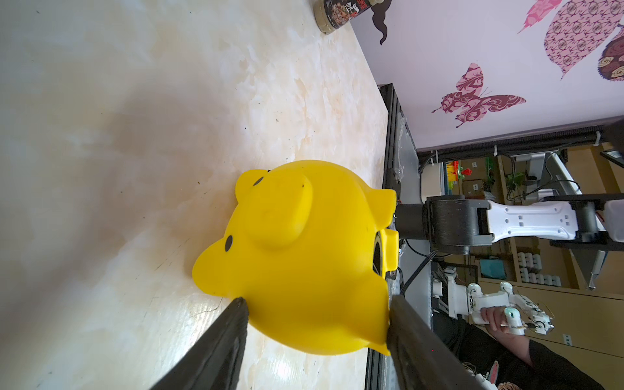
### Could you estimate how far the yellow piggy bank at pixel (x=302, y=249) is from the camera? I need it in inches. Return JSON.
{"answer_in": 3.9}

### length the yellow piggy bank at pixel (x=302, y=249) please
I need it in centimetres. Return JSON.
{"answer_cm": 13.6}

